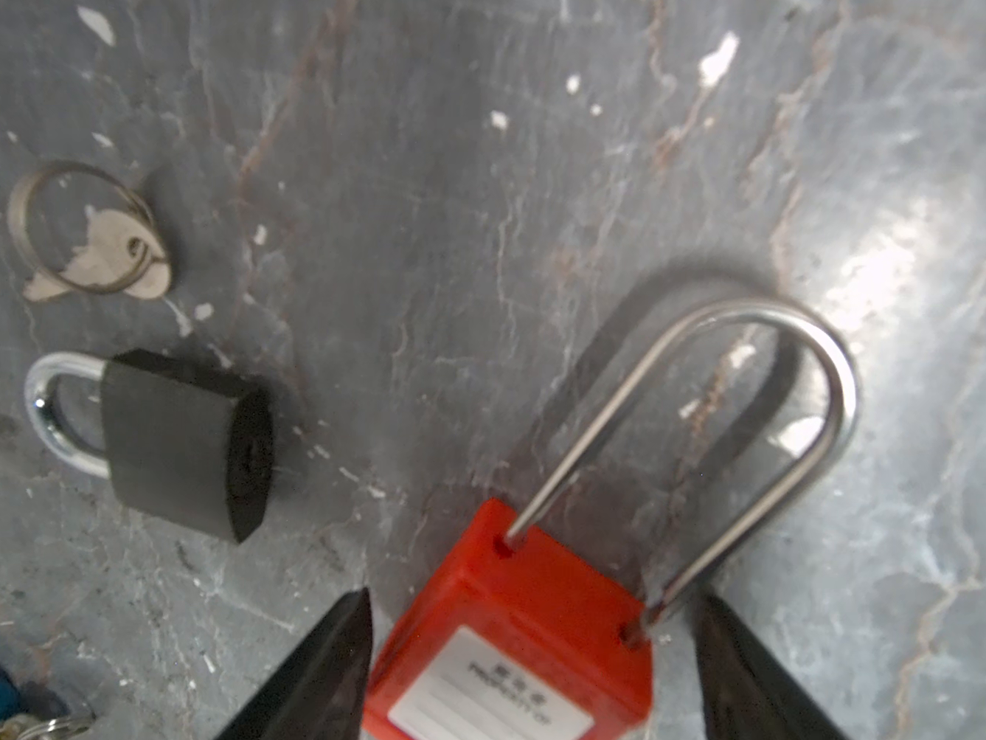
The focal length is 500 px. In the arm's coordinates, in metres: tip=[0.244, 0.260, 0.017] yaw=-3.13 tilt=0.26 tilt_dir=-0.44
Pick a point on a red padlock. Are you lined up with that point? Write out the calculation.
Red padlock: at (515, 659)
Spot straight below the gripper: (526, 618)
Error right in the picture ≈ 0.001 m
Error up in the picture ≈ 0.006 m, after correcting for the viewing angle (in raw pixels, the point is below the landing spot)
Picture right, in the arm's axes = (cos(yaw), sin(yaw)) = (cos(-3.13), sin(-3.13)) = (-1.000, -0.012)
Picture up, in the arm's axes = (-sin(yaw), cos(yaw)) = (0.012, -1.000)
Move = error right · picture right + error up · picture up = 0.001 · (-1.000, -0.012) + 0.006 · (0.012, -1.000) = (-0.001, -0.006) m
Goal = tip + move = (0.244, 0.260) + (-0.001, -0.006) = (0.243, 0.254) m
Length of the move = √((-0.001)² + (-0.006)²) = 0.006 m
Lined up (within 0.02 m)? 0.006 < 0.02, so yes
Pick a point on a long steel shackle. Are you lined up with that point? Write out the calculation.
Long steel shackle: at (846, 390)
Spot straight below the gripper: (526, 618)
Error right in the picture ≈ 0.048 m
Error up in the picture ≈ 0.046 m
Picture right, in the arm's axes = (cos(yaw), sin(yaw)) = (cos(-3.13), sin(-3.13)) = (-1.000, -0.012)
Picture up, in the arm's axes = (-sin(yaw), cos(yaw)) = (0.012, -1.000)
Move = error right · picture right + error up · picture up = 0.048 · (-1.000, -0.012) + 0.046 · (0.012, -1.000) = (-0.047, -0.047) m
Goal = tip + move = (0.244, 0.260) + (-0.047, -0.047) = (0.197, 0.213) m
Length of the move = √((-0.047)² + (-0.047)²) = 0.066 m
Lined up (within 0.02 m)? 0.066 ≥ 0.02, so no
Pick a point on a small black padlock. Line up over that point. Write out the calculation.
Small black padlock: at (185, 440)
Spot straight below the gripper: (526, 618)
Error right in the picture ≈ -0.064 m
Error up in the picture ≈ 0.031 m
Picture right, in the arm's axes = (cos(yaw), sin(yaw)) = (cos(-3.13), sin(-3.13)) = (-1.000, -0.012)
Picture up, in the arm's axes = (-sin(yaw), cos(yaw)) = (0.012, -1.000)
Move = error right · picture right + error up · picture up = -0.064 · (-1.000, -0.012) + 0.031 · (0.012, -1.000) = (0.064, -0.030) m
Goal = tip + move = (0.244, 0.260) + (0.064, -0.030) = (0.308, 0.230) m
Length of the move = √(0.064² + (-0.030)²) = 0.071 m
Lined up before moving (within 0.02 m)? 0.071 ≥ 0.02, so no
